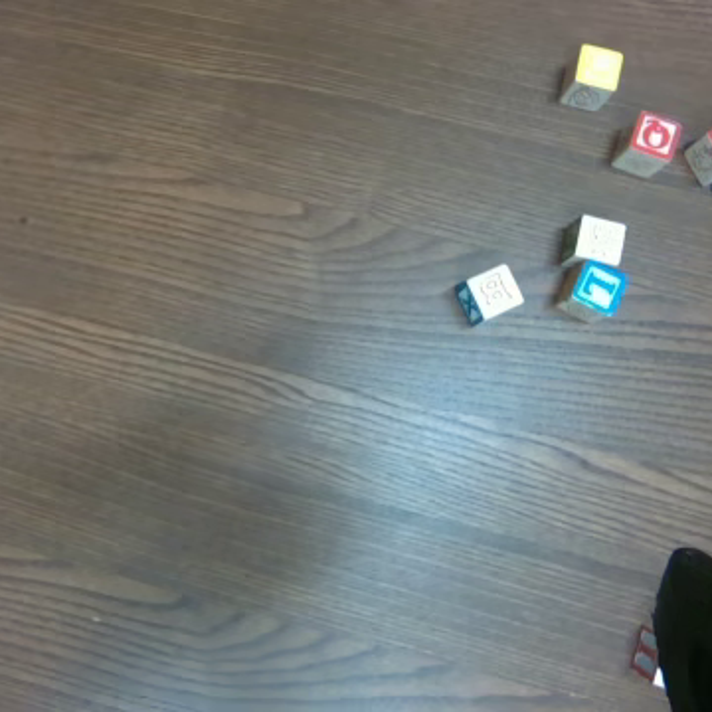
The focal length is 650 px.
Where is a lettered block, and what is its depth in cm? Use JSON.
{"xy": [592, 80], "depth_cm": 44.9}
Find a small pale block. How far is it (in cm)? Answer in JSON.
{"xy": [491, 295], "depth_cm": 42.7}
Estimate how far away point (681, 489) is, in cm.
44.1
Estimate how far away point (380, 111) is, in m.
0.48
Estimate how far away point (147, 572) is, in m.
0.43
